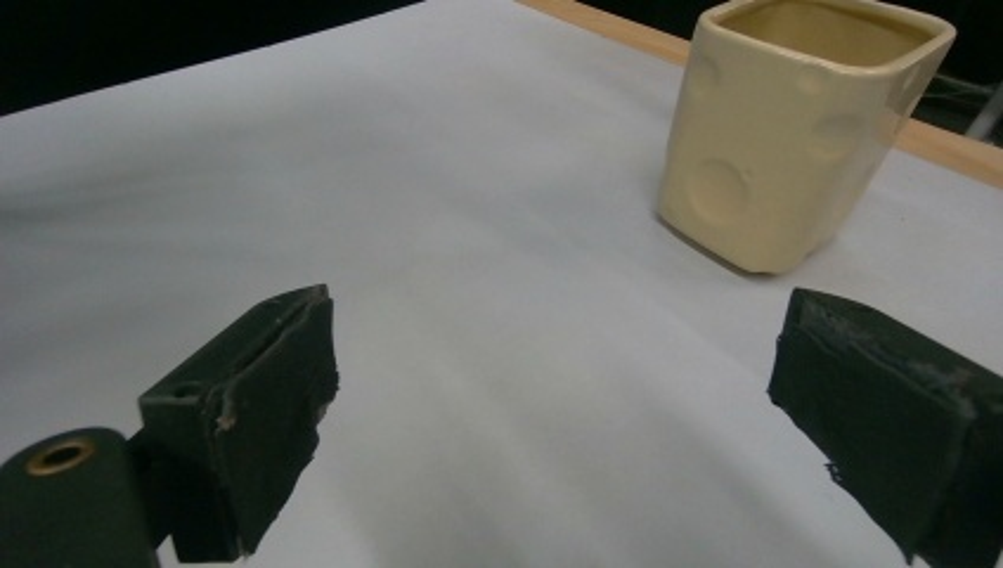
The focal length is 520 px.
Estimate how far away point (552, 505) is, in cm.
18.6
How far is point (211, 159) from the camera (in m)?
0.352
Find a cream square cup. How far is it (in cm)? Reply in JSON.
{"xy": [810, 69], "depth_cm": 18.7}
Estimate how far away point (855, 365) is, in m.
0.072
